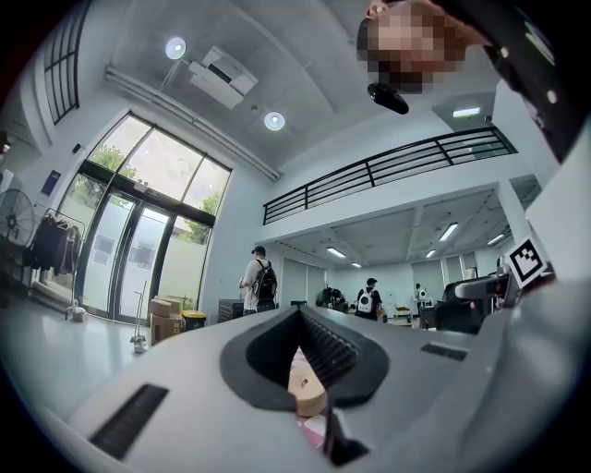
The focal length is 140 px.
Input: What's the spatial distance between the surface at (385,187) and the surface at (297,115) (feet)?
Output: 11.2 feet
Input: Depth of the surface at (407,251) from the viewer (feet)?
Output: 14.2 feet
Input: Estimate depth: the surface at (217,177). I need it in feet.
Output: 11.6 feet
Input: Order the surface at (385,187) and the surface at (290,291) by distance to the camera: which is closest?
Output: the surface at (385,187)
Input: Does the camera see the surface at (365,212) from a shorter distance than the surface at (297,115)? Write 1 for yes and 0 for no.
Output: 1
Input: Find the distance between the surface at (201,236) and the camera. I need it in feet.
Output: 9.8 feet
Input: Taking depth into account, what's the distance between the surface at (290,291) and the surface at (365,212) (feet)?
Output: 12.1 feet
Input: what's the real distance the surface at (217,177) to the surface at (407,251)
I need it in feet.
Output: 22.3 feet
